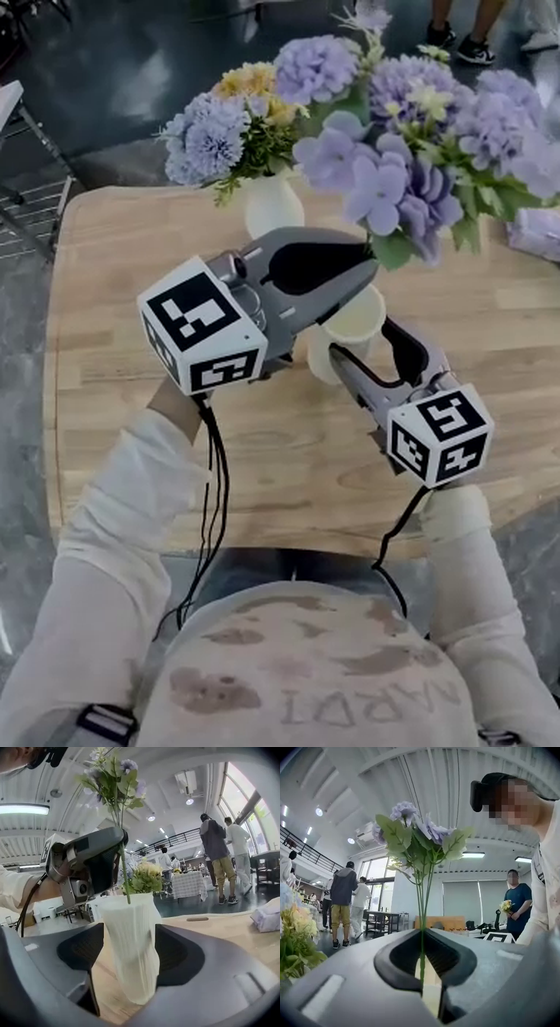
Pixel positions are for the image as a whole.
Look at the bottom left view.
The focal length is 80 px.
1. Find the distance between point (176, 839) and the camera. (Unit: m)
Relative to the camera, point (176, 839) sits at a depth of 5.675 m.
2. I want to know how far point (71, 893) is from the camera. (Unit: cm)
The estimated depth of point (71, 893) from the camera is 10.9 cm.
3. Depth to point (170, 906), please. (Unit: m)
The range from the camera to point (170, 906) is 1.991 m.
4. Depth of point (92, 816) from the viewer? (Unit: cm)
The distance from the camera to point (92, 816) is 146.2 cm.
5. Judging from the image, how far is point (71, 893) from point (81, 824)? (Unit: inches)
The distance separating point (71, 893) and point (81, 824) is roughly 108.7 in.
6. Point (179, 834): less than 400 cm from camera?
no
